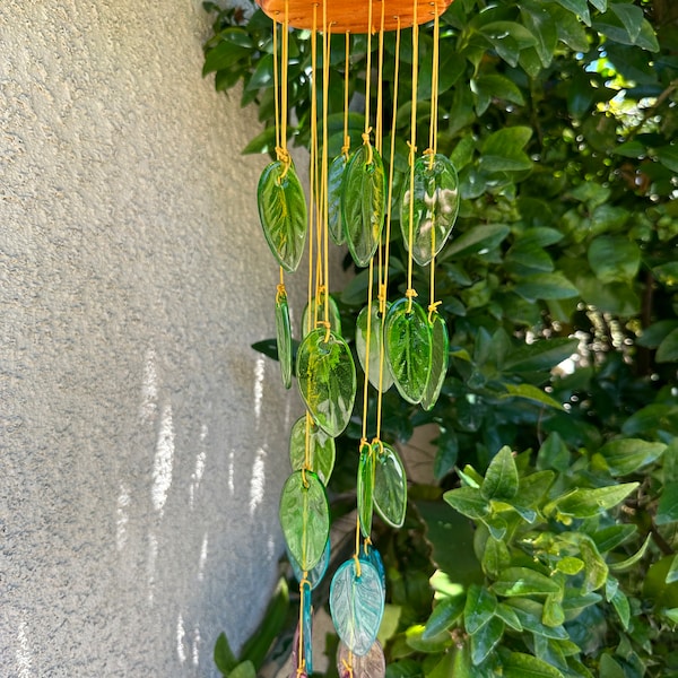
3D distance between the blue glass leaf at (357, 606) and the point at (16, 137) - 45.7 cm.
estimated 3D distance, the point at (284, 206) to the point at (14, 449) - 33.3 cm.
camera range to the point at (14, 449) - 84.8 cm.
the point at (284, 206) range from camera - 68.8 cm.
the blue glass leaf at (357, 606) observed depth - 69.5 cm.
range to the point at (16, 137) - 82.9 cm.
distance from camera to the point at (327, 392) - 67.7 cm.
